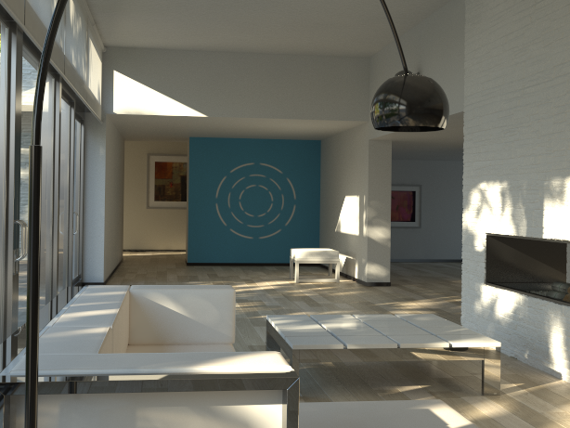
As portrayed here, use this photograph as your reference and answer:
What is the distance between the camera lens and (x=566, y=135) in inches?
204

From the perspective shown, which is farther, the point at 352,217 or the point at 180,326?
the point at 352,217

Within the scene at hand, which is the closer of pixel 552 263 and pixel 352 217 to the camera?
pixel 552 263

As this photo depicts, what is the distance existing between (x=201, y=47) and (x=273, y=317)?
5574 millimetres

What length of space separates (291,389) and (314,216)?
1221cm

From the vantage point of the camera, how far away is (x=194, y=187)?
14049 millimetres

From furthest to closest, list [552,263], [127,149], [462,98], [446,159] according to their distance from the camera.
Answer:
[127,149]
[446,159]
[462,98]
[552,263]

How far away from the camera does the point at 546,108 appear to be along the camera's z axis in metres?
5.46

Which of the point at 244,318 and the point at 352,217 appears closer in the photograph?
the point at 244,318

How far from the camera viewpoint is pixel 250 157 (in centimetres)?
1417

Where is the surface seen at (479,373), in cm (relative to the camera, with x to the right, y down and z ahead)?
(127, 104, 538)

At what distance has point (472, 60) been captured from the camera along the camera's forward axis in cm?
679

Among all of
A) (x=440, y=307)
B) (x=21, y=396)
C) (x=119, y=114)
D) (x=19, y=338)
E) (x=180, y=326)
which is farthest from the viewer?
(x=119, y=114)

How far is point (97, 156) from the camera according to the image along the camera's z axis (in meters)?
10.5

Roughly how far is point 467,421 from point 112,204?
9829 mm

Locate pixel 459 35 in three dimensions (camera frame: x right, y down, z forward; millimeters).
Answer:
(1612, -1651, 7574)

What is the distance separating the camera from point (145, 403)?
2.18 metres

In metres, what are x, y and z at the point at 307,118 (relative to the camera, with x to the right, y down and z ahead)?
(0.30, -1.26, 10.83)

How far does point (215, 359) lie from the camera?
91.5 inches

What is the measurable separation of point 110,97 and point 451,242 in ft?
25.9

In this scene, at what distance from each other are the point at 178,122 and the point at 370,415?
8981 millimetres

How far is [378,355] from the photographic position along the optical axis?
184 inches

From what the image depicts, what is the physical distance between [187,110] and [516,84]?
5.53 meters
